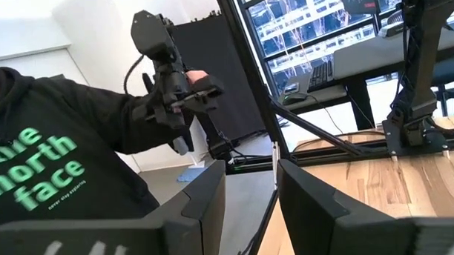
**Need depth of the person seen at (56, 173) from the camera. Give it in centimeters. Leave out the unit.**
41.8

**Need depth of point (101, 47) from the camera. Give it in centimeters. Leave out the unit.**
338.8

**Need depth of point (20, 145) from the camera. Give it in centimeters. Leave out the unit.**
40.2

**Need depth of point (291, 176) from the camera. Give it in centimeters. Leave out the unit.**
8.5

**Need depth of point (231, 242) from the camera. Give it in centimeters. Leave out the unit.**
60.9

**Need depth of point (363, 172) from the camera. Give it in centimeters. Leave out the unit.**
64.8

